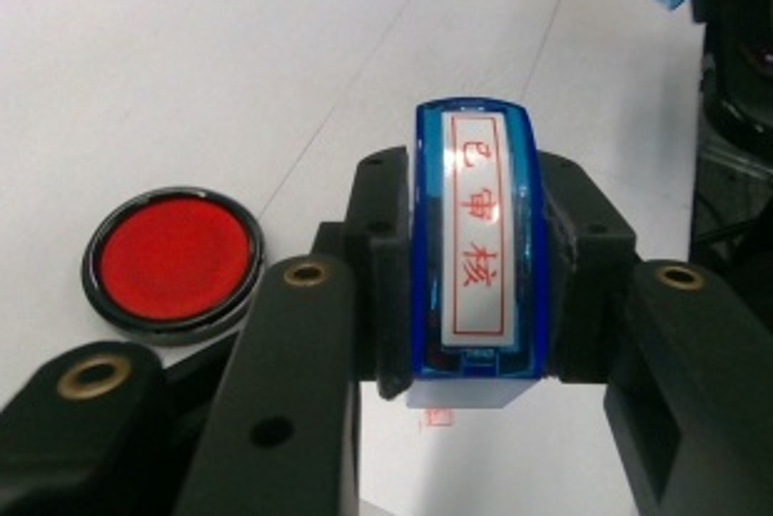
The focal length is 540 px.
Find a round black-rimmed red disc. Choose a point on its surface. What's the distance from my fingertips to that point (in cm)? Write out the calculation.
Where the fingertips would meet: pixel (450, 223), depth ≈ 10.8 cm
Round black-rimmed red disc: pixel (175, 253), depth ≈ 21.6 cm
Ahead = object depth − fingertip depth = 21.6 − 10.8 = 10.8 cm
Right of the fingertips ≈ -10.5 cm
Down from the fingertips ≈ 0.7 cm
Straight-line distance = √(ahead² + right² + down²) = √(10.8² + (-10.5)² + 0.7²) = 15.1 cm
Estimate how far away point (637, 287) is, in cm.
7.7
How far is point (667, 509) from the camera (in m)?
0.067
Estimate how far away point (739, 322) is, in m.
0.068
